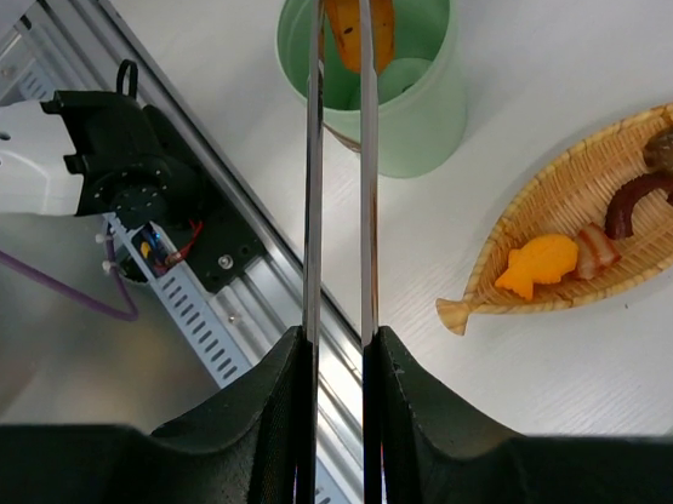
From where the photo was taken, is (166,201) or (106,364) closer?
(166,201)

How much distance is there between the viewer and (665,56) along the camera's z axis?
0.355m

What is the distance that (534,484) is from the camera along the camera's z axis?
0.101ft

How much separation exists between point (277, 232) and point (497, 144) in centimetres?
20.9

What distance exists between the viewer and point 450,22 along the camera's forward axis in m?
0.253

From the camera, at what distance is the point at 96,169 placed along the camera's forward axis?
0.323 m

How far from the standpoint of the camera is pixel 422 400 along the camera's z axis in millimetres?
87

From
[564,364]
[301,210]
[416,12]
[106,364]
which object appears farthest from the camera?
[106,364]

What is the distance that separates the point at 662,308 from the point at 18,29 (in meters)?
0.711

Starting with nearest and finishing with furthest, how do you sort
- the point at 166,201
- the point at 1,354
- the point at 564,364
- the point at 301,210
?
the point at 564,364
the point at 166,201
the point at 301,210
the point at 1,354

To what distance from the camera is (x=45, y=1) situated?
0.552 m

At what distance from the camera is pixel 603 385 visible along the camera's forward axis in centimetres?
35.1

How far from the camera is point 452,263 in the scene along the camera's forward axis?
393 millimetres

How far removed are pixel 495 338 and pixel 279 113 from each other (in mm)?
282

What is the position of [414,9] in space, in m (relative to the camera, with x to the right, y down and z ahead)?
(0.053, -0.165, 0.324)

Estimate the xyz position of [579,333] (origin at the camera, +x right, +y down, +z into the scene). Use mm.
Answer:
(188, 63, 359)

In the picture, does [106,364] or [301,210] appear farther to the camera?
[106,364]

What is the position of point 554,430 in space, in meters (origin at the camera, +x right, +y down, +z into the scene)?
(0.170, 0.139, 0.359)

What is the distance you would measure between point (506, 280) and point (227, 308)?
253 mm

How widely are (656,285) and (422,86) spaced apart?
240 millimetres

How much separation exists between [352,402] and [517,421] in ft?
0.448

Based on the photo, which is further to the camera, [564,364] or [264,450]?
[564,364]

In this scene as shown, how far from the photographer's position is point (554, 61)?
0.379m
